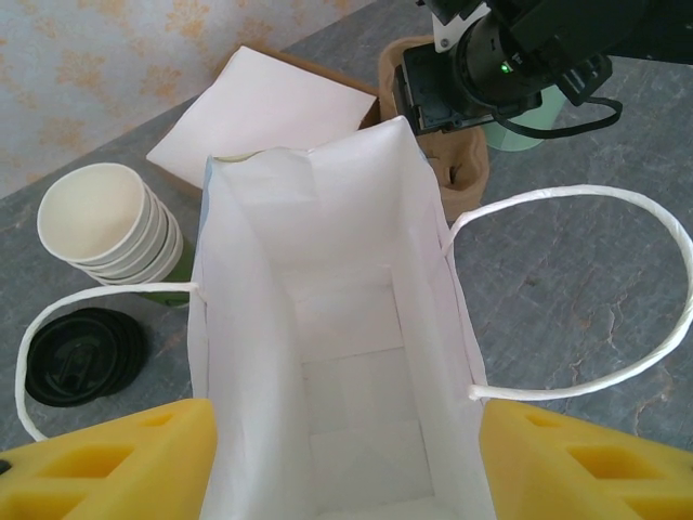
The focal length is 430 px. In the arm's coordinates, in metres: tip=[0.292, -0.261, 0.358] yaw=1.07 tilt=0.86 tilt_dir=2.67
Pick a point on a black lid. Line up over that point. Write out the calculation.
Black lid: pixel (77, 359)
Where the gripper would land: (366, 439)
Offset right in the image ≈ -0.282 m
Offset up in the image ≈ 0.074 m
Image right, in the arm's axes = (cos(yaw), sin(yaw)) = (cos(1.07), sin(1.07)) = (0.480, 0.877)
Image up, in the arm's axes = (-sin(yaw), cos(yaw)) = (-0.877, 0.480)
Move = offset right * image right + offset up * image up = -0.282 * (0.480, 0.877) + 0.074 * (-0.877, 0.480) = (-0.200, -0.212) m
Target = tip + move = (0.292, -0.261) + (-0.200, -0.212) = (0.092, -0.473) m
Length of the move = sqrt((-0.200)^2 + (-0.212)^2) = 0.291 m
Lined up before the move (within 0.02 m)? 0.291 >= 0.02, so no
